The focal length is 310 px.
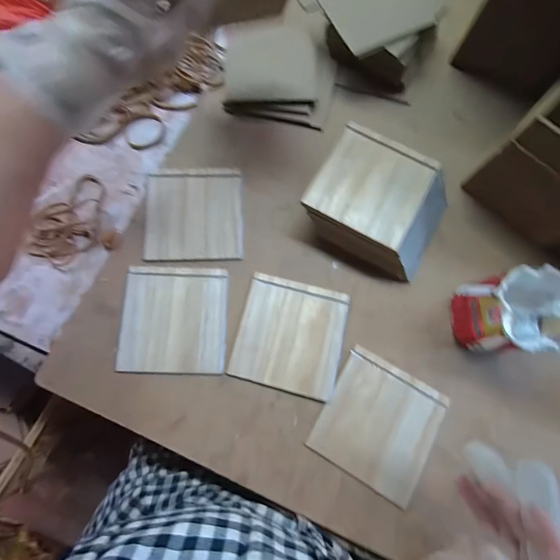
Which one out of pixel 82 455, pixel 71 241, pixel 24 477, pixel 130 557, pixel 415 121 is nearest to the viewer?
pixel 130 557

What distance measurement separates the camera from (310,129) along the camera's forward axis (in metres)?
0.373

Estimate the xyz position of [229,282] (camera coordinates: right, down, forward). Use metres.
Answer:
(-0.054, 0.002, 0.328)

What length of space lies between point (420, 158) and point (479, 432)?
278 millimetres

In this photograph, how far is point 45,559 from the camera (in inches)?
6.33

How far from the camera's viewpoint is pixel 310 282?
33.2 centimetres

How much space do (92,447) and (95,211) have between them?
35.04 inches

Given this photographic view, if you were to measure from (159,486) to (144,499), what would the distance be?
1.7cm

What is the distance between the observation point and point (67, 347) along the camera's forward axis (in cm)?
31.5

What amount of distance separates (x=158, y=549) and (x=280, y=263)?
9.72 inches

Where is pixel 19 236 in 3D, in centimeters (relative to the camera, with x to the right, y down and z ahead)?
(-19.3, -3.2, 22.6)

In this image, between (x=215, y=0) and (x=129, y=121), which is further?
(x=129, y=121)

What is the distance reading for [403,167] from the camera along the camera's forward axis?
311 millimetres

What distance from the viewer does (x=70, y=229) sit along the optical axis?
338 mm

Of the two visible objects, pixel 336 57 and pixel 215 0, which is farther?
pixel 336 57

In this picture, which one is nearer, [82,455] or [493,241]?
[493,241]

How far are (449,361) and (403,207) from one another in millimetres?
163

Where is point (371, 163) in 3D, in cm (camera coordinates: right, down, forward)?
(9.3, -11.9, 31.2)

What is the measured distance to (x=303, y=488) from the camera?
0.287 metres

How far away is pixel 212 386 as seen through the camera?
308 millimetres

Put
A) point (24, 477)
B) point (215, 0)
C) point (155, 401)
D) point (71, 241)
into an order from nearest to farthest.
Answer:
point (215, 0)
point (155, 401)
point (71, 241)
point (24, 477)

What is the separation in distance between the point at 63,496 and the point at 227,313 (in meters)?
0.980

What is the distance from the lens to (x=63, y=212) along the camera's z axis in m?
0.345
